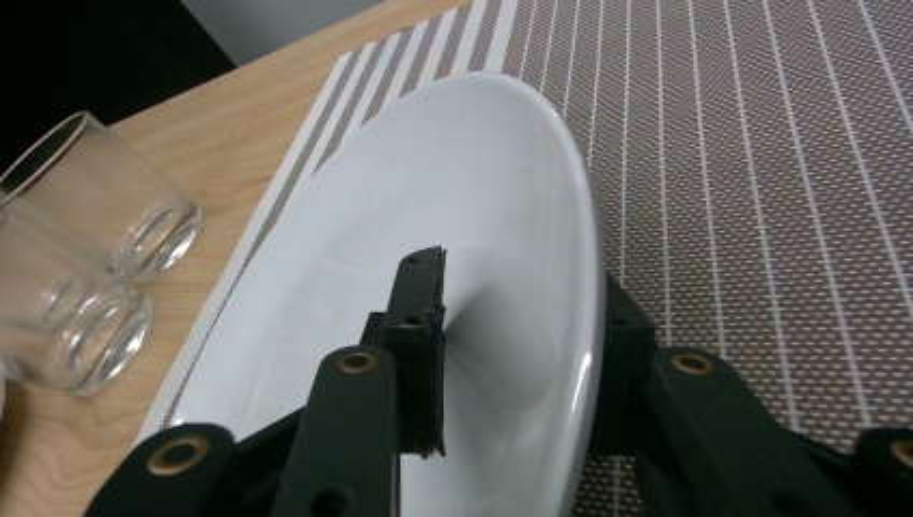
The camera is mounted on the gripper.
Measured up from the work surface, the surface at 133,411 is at 0.0 inches.
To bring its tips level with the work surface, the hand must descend 1.6 inches.
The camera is 5.0 inches above the work surface.
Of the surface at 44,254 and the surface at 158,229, the surface at 158,229 is lower.
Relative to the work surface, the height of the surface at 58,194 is 2.8 inches.
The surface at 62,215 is 2.4 inches above the work surface.
